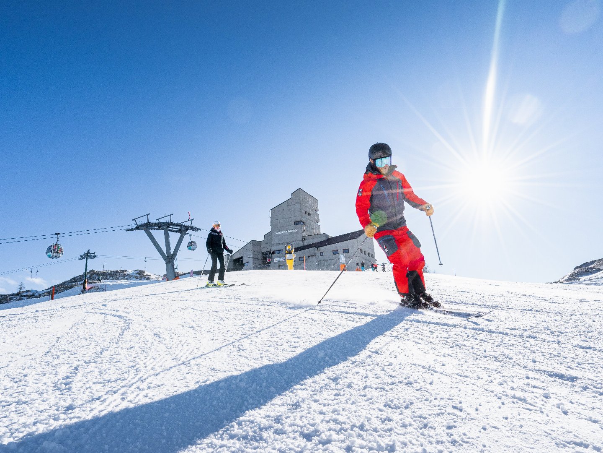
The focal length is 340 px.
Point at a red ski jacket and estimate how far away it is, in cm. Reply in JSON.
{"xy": [385, 199], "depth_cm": 384.4}
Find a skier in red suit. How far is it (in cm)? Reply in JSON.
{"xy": [393, 223], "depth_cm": 380.2}
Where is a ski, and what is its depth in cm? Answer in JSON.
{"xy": [452, 312], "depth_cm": 300.1}
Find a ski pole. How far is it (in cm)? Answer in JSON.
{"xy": [342, 270], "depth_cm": 412.1}
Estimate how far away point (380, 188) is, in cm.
387.9
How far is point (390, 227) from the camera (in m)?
3.800
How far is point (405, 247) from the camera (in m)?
3.702
